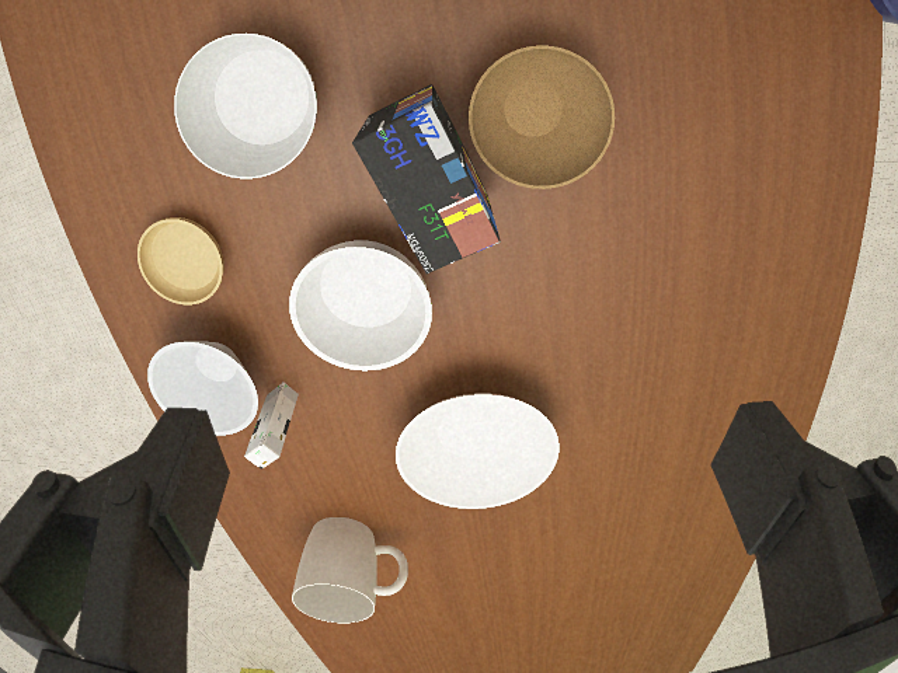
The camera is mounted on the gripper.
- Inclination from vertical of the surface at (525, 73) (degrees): 45
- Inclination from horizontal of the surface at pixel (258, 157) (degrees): 70
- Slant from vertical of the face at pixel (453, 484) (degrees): 47
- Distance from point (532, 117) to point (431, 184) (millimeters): 110
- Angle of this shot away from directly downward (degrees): 33
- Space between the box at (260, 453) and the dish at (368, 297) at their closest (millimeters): 74
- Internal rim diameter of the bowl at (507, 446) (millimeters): 138
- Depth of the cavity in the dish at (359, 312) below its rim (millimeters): 37
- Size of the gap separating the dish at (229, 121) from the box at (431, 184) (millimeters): 29
